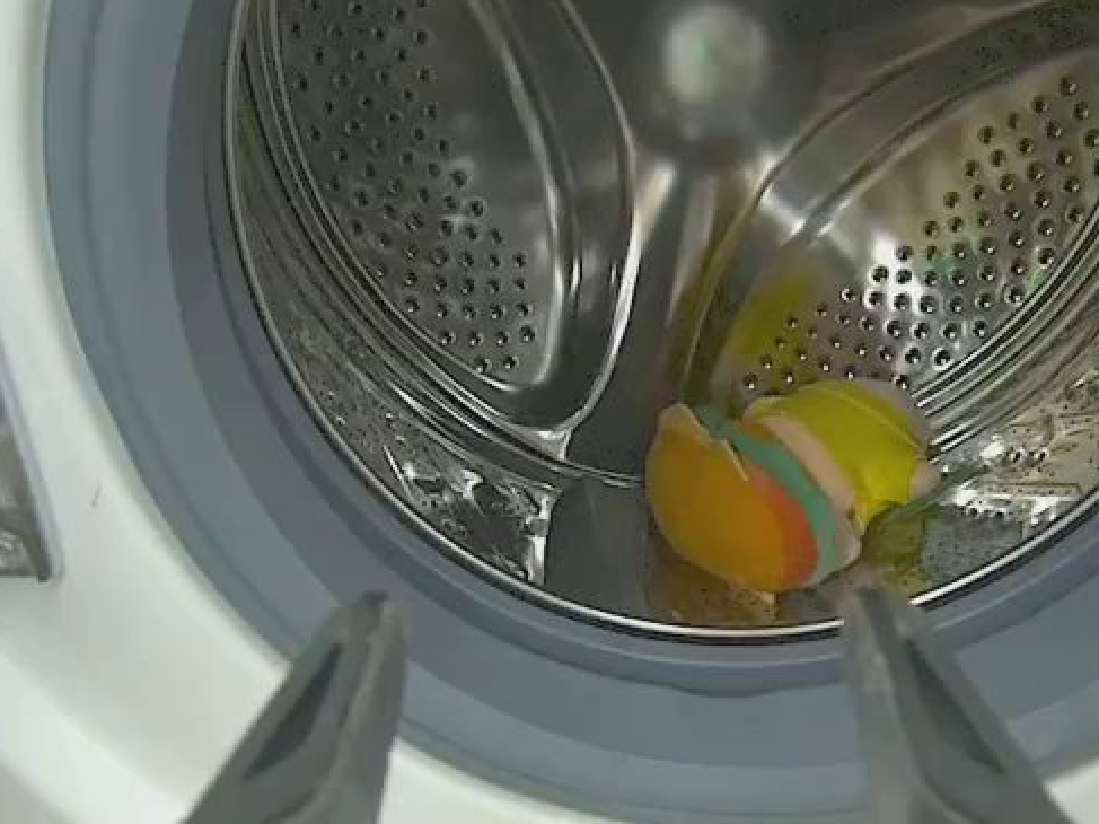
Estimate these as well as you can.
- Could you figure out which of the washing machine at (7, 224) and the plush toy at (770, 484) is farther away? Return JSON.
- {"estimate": "plush toy"}
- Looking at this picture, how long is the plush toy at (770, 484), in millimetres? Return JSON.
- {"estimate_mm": 159}
